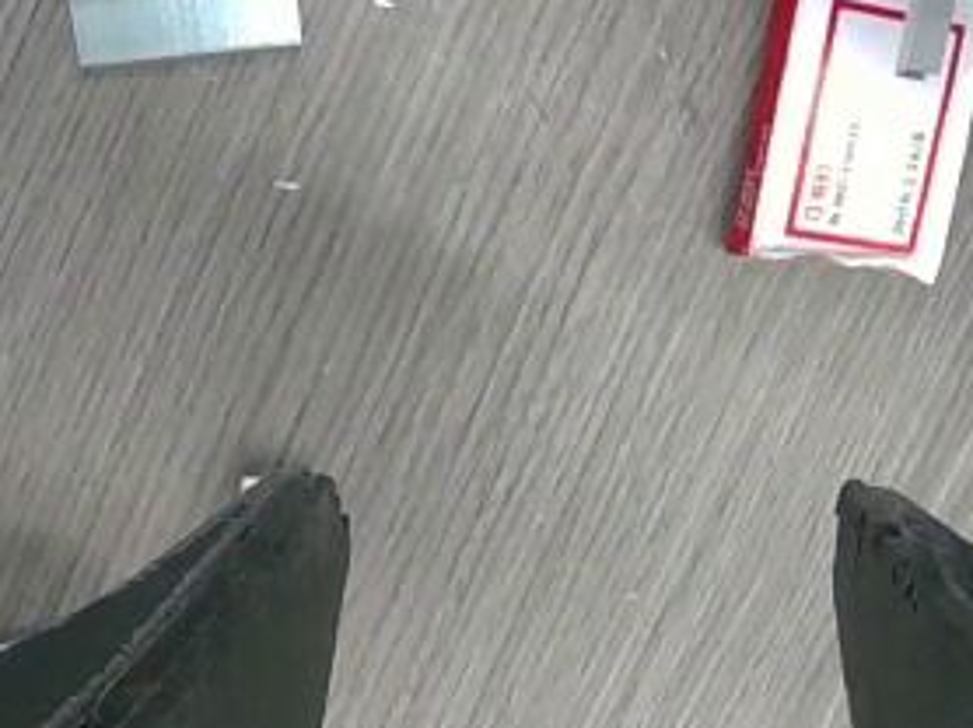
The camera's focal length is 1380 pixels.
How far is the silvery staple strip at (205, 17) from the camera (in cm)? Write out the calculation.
True span ≈ 3.6 cm
Edges: (74, 32), (300, 7)
Apparent span = √((300 − 74)² + (32 − 7)²) = 227 px
Depth = focal length × true span / apparent span = 1380 × 3.6 / 227 = 21.9 cm
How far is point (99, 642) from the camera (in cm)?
9.7
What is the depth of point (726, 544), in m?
0.271
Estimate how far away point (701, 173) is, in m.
0.252
